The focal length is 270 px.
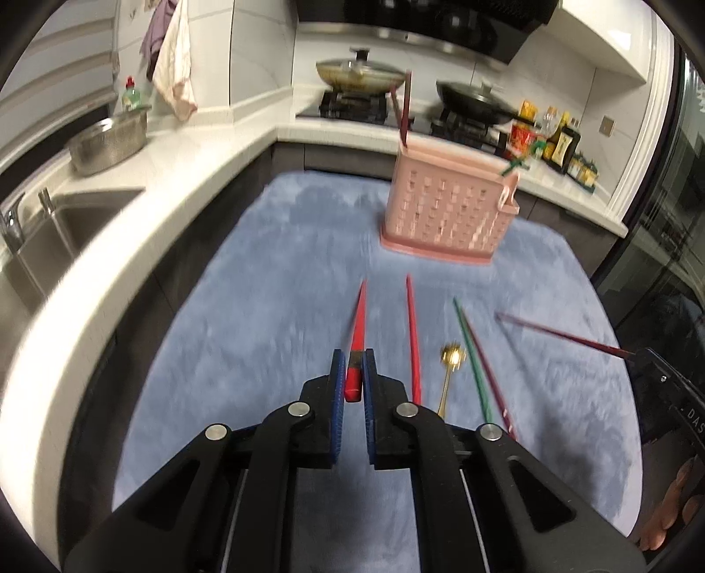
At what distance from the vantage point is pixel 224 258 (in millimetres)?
339

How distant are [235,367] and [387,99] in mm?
1202

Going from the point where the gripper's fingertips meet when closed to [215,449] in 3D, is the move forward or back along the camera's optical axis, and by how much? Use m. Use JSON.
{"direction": "back", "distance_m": 0.080}

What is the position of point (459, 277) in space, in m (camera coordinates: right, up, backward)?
(0.153, 0.013, -0.371)

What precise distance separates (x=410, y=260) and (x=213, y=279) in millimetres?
270

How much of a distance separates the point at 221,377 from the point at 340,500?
160mm

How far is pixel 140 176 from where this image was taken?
1.226 ft

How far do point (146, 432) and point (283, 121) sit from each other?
0.762m

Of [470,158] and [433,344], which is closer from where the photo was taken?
[433,344]

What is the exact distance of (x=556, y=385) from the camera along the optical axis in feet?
0.857

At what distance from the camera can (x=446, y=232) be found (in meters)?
0.361

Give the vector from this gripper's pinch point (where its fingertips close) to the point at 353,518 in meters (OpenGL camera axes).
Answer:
(0.001, -0.158, -0.034)

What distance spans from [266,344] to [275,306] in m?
0.049

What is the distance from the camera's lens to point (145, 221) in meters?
0.282

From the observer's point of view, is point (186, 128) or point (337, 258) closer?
point (337, 258)

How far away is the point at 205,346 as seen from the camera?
254 millimetres

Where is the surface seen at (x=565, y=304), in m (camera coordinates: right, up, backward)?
(0.369, -0.032, -0.365)

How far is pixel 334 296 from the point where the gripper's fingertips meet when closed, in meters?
0.193

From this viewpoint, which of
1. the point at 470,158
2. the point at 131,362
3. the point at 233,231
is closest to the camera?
the point at 131,362

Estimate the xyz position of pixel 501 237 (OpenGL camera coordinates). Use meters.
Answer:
(0.228, 0.075, -0.367)

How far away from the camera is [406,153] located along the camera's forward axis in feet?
0.953

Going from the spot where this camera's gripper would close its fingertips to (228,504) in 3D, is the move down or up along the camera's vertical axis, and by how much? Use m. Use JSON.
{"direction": "down", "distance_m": 0.018}

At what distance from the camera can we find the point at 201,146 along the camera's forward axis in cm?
48.0

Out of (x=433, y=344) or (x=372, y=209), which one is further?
(x=372, y=209)

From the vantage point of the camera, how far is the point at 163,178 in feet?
1.209

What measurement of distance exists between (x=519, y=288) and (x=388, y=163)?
48.5 cm

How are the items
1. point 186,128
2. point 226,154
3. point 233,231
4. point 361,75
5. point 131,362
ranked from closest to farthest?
point 131,362 < point 233,231 < point 226,154 < point 186,128 < point 361,75
